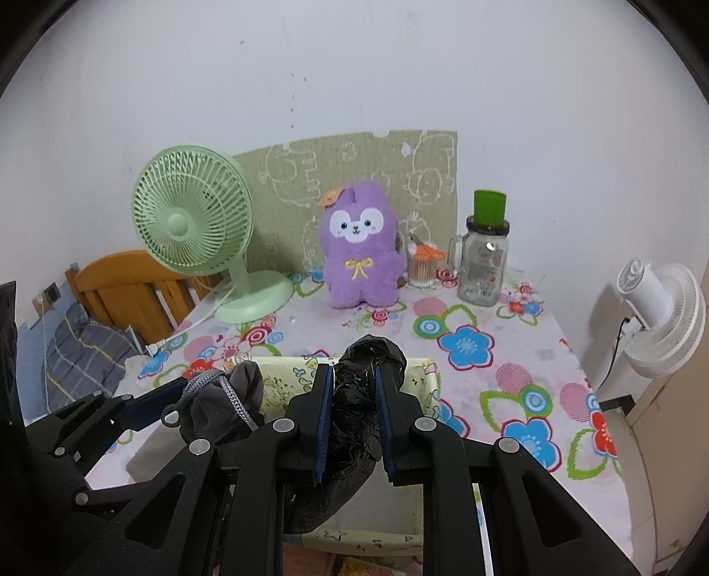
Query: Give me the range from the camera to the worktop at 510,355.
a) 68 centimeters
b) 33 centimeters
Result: b
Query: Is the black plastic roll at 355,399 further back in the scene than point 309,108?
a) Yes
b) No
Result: b
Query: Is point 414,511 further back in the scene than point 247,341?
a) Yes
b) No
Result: b
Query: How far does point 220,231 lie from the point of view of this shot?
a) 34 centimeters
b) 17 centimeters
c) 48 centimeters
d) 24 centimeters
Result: a
